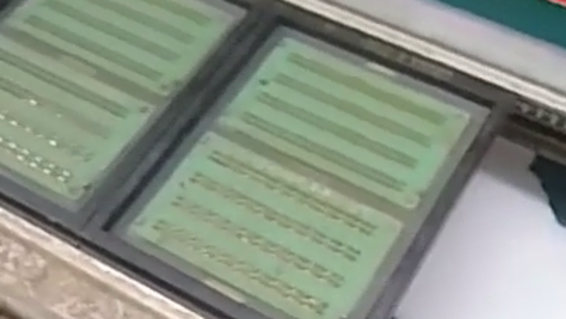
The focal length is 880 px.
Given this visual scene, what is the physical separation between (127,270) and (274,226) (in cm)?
8.9

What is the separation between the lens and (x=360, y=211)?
52.2 centimetres

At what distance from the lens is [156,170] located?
0.54 m

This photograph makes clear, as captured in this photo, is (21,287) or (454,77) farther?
(454,77)

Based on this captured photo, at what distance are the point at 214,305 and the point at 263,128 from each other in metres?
0.13

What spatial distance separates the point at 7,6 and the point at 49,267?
22.2 centimetres

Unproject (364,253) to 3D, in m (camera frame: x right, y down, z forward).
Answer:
(0.047, 0.054, 0.505)

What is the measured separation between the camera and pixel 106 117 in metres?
0.57

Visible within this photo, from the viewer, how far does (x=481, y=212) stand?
0.63m

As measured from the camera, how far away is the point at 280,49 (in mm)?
597

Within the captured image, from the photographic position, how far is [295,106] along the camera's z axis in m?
0.57

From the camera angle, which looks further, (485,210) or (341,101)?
(485,210)

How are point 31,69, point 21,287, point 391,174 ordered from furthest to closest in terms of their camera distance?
1. point 31,69
2. point 391,174
3. point 21,287

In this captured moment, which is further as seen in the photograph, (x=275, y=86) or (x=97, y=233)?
(x=275, y=86)

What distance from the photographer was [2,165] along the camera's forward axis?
55.0 centimetres

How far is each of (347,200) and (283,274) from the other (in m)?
0.06

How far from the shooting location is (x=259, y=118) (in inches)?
22.40

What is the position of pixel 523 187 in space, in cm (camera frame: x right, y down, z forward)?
(17.6, 2.1, 64.5)

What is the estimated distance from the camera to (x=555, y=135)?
0.57 m

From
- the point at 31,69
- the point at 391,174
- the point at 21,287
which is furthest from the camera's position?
the point at 31,69

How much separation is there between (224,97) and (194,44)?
5.3 centimetres

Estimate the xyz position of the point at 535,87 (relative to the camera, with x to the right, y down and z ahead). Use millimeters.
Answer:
(161, -46, 561)

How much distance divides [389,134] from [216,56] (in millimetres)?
128
